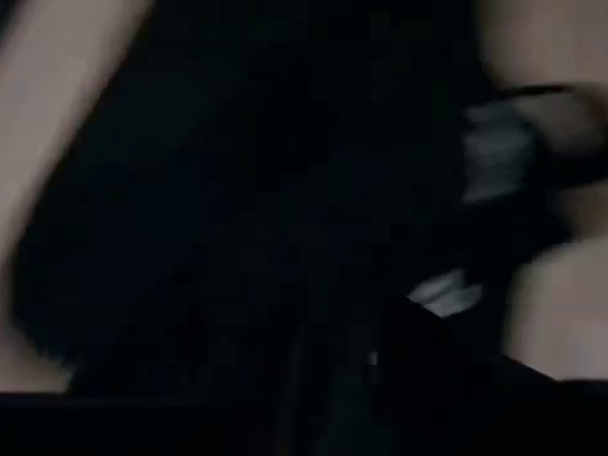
the spot at 28,153 distance to camera: 0.386 metres.
farther of the spot at 84,31 and the spot at 584,309: The spot at 84,31.
estimated depth of the spot at 601,231: 0.389 metres.
the spot at 18,226 distance to camera: 0.365 metres.
distance camera to the spot at 66,85: 0.411 metres.
depth of the spot at 19,171: 0.381 metres.
